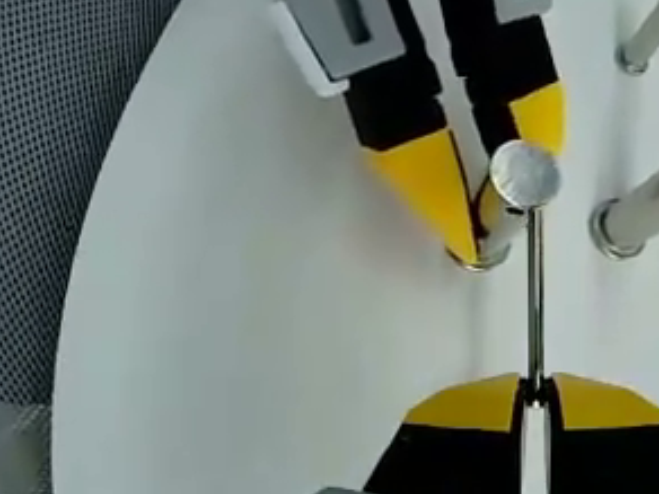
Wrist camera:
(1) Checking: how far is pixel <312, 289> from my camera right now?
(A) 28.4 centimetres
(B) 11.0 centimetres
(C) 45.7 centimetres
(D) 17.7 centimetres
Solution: (D)
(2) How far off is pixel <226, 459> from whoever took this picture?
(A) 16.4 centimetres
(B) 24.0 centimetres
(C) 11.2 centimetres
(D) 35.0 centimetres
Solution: (A)
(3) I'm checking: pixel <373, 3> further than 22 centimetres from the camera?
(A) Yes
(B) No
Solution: (B)
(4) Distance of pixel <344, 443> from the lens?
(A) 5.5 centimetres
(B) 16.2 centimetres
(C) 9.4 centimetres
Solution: (B)
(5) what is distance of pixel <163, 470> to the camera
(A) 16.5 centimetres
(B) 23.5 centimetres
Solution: (A)
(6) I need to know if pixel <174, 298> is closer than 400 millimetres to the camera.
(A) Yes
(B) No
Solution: (A)
